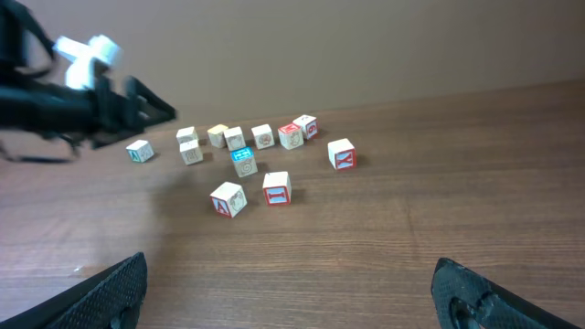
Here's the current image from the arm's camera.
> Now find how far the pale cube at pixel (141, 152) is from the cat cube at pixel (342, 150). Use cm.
36.6 centimeters
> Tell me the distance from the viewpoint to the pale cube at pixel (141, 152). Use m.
0.535 meters
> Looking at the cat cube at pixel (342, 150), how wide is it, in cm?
3.6 centimeters
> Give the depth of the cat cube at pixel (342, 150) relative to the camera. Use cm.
40.0 centimeters
